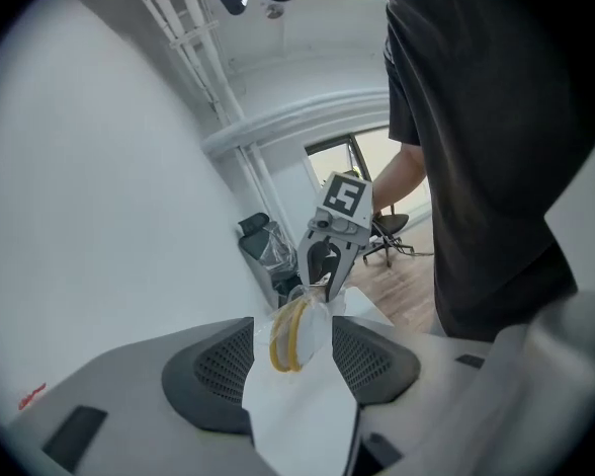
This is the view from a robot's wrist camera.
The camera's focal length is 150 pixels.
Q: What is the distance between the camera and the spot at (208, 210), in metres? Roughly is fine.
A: 1.1 meters
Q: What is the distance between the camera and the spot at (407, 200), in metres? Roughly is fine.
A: 2.5 meters
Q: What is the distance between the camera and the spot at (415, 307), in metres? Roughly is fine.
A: 1.0 meters
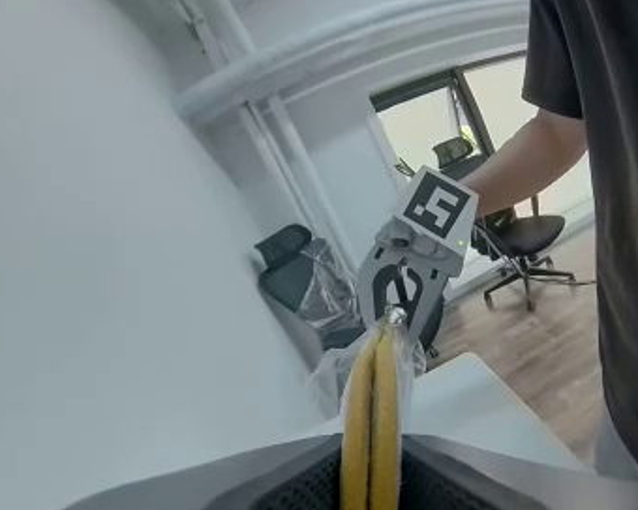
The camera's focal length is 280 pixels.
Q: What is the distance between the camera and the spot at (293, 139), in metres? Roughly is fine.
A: 1.9 meters
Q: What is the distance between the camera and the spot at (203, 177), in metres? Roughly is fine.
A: 1.5 meters
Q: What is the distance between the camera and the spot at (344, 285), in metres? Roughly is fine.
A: 1.6 meters
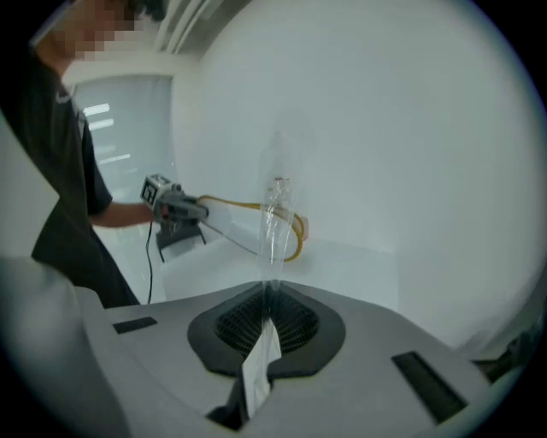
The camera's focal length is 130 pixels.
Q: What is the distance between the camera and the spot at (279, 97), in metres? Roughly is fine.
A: 0.5 meters
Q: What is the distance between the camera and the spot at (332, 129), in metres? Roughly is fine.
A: 0.4 meters
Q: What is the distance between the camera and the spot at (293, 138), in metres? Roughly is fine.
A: 0.5 meters
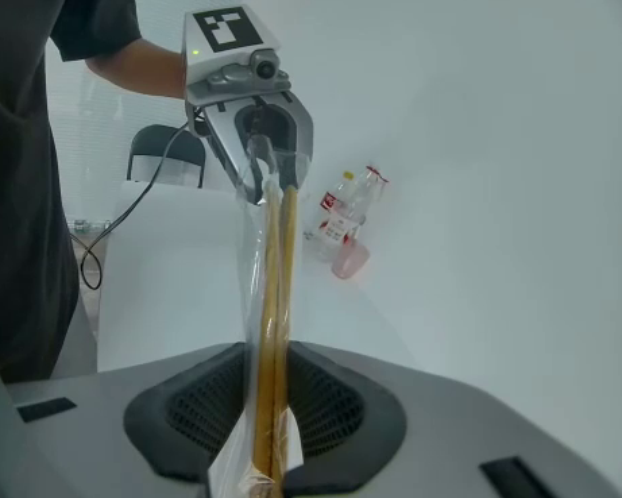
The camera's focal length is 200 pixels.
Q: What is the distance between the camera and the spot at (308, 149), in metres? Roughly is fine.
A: 0.2 meters
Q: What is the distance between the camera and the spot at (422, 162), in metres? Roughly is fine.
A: 0.5 meters
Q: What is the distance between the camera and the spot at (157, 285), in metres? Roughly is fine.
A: 0.3 meters
